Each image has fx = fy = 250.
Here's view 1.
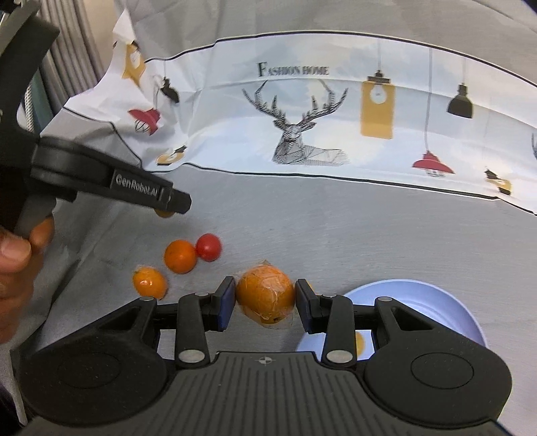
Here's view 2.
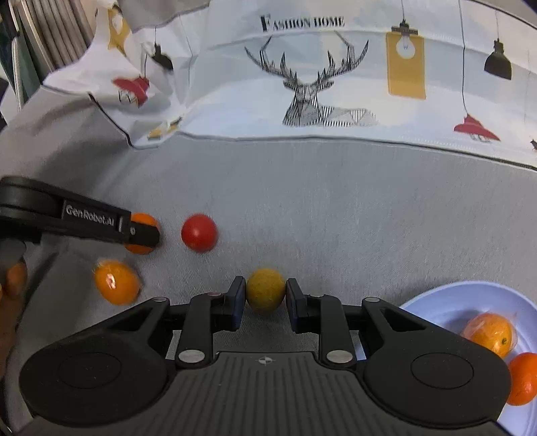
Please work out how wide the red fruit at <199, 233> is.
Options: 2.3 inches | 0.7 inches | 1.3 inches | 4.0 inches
1.3 inches
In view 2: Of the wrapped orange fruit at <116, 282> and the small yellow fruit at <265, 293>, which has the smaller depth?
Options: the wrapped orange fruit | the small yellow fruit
the small yellow fruit
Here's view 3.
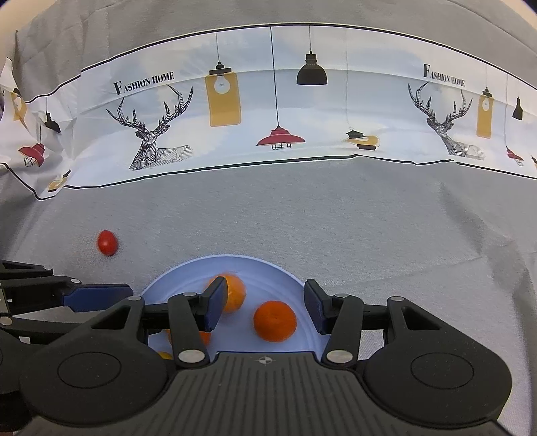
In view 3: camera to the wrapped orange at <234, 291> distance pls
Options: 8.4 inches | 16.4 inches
8.4 inches
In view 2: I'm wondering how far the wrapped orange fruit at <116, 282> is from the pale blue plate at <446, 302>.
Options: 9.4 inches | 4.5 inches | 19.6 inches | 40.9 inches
9.4 inches
